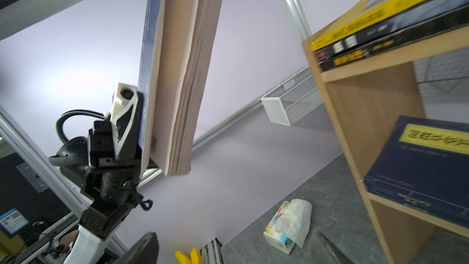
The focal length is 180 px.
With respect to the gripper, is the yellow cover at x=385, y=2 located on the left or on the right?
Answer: right
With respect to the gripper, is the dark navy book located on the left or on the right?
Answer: right
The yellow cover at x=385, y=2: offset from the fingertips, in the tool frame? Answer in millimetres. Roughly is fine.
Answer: 143 mm to the right, 121 mm up, 135 mm forward
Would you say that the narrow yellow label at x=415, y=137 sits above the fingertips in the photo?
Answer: yes
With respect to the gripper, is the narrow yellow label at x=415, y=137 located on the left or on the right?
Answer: right
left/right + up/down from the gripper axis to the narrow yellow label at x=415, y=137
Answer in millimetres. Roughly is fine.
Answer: 308 mm to the right, 40 mm down
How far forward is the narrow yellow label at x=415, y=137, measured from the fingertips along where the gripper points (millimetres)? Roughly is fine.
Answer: 201 mm
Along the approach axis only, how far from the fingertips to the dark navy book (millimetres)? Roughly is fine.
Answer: 149 mm
